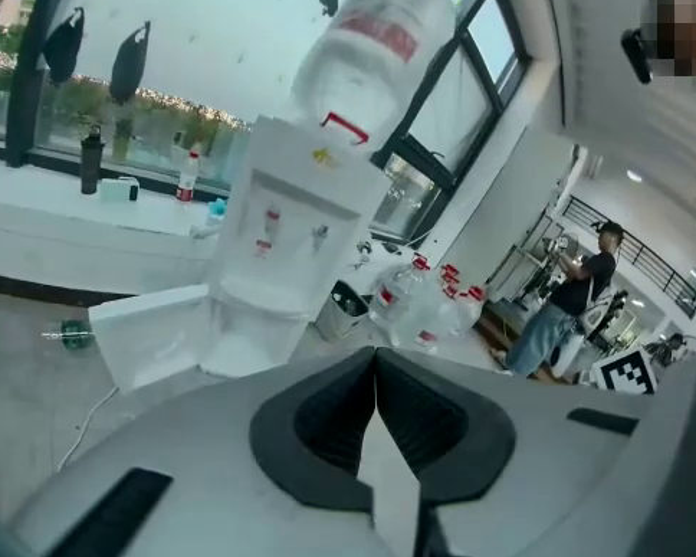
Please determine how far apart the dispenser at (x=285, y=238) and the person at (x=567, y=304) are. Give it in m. 1.860 m
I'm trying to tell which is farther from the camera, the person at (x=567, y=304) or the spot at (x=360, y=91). the person at (x=567, y=304)
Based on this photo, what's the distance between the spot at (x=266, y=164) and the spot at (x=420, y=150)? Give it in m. 1.234 m
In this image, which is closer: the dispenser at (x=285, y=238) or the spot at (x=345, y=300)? the dispenser at (x=285, y=238)
